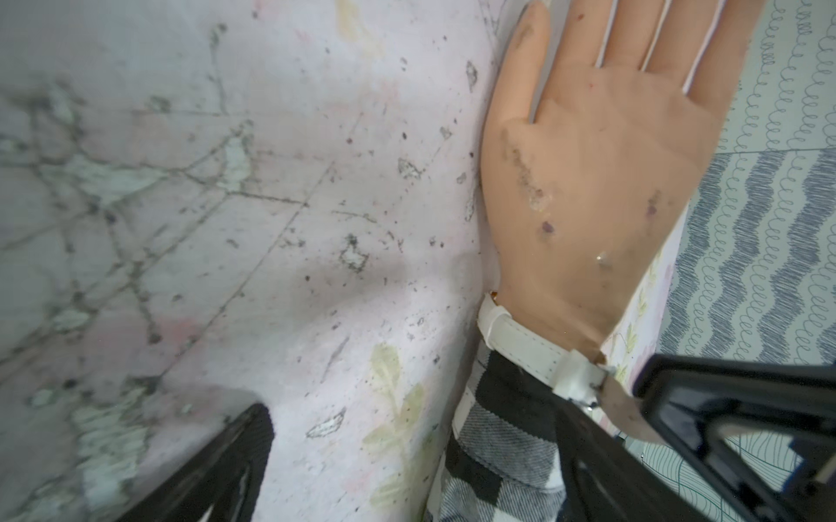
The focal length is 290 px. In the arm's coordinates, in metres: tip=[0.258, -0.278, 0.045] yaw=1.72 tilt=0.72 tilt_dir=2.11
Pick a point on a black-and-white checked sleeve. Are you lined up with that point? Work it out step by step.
Black-and-white checked sleeve: at (497, 481)
Going straight down, the gripper lands at: (366, 375)
Offset right in the picture ≈ 0.049 m
Offset up in the picture ≈ -0.056 m
Picture right, in the arm's axes = (cos(yaw), sin(yaw)) = (cos(1.72), sin(1.72)) = (-0.149, 0.989)
Picture up, in the arm's axes = (-sin(yaw), cos(yaw)) = (-0.989, -0.149)
Move = offset right · picture right + offset up · picture up = 0.049 · (-0.149, 0.989) + (-0.056) · (-0.989, -0.149) = (0.048, 0.057) m
New position = tip + move = (0.258, -0.278) + (0.048, 0.057) = (0.306, -0.221) m
Distance to move = √(0.048² + 0.057²) = 0.075 m
Lined up (within 0.02 m)? 0.075 ≥ 0.02, so no
